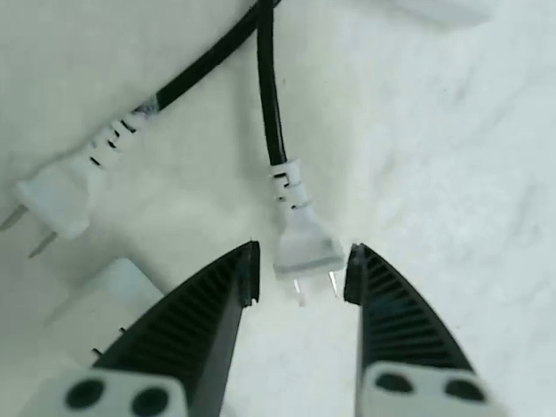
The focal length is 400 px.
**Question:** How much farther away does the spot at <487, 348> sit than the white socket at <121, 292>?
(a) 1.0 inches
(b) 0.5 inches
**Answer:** (a) 1.0 inches

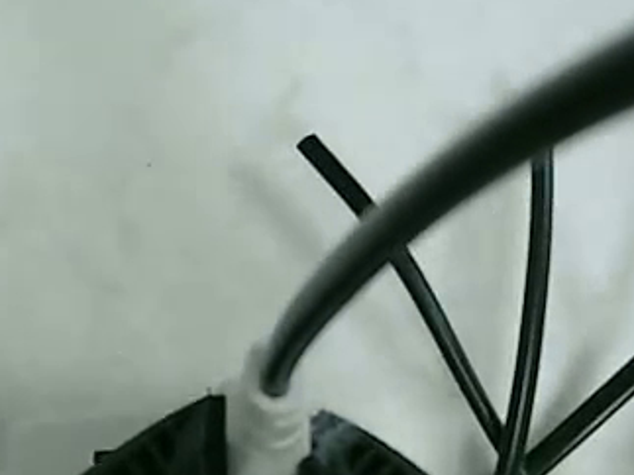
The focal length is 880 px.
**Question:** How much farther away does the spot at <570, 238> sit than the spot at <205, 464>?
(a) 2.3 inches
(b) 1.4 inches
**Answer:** (a) 2.3 inches

